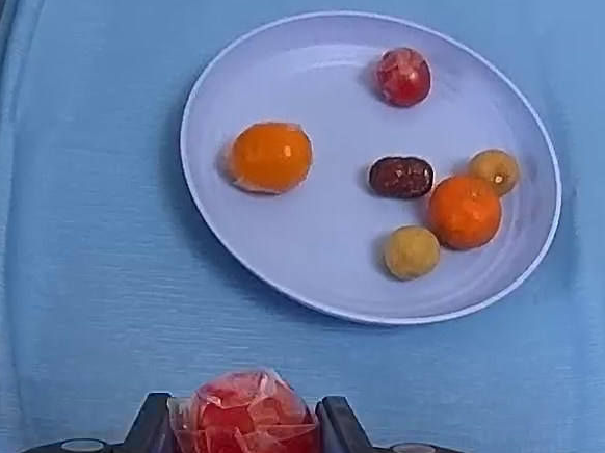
Query: In pixel coordinates where y counts downward from the top row, which of the orange fruit located at (467, 210) or the red fruit located at (403, 74) has the larger y value?
Result: the orange fruit
Query: If the camera rolled a full turn around its lens axis, which side of the image would the red fruit located at (403, 74) be on, right or left?
Result: right
Query: Suppose you trimmed away the right half of the picture. Would most of the orange fruit located at (467, 210) remain?
Result: no
